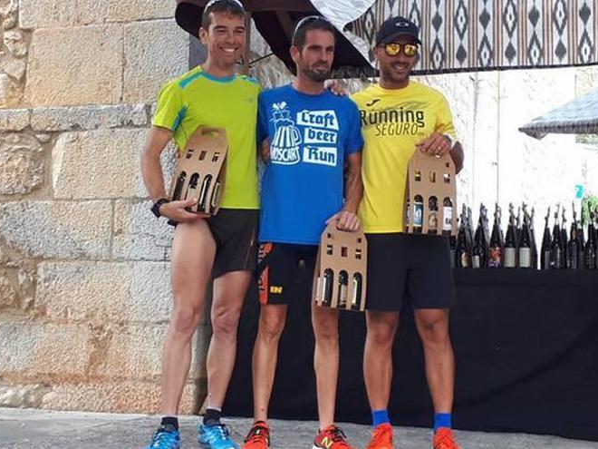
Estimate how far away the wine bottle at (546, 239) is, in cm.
508.2
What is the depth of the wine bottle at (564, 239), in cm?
507.4
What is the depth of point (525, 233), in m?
5.07
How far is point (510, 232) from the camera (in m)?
5.07
